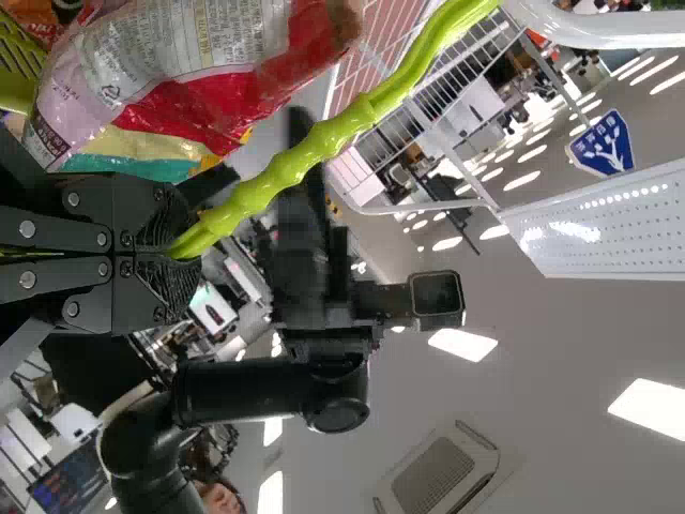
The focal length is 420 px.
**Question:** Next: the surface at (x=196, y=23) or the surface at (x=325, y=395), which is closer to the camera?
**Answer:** surface at (x=196, y=23)

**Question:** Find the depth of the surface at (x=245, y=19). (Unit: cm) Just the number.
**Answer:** 23

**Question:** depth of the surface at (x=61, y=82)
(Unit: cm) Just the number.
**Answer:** 24

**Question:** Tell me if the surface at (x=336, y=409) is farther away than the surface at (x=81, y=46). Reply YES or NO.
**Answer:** YES.

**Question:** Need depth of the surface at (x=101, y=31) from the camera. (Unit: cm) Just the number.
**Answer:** 23

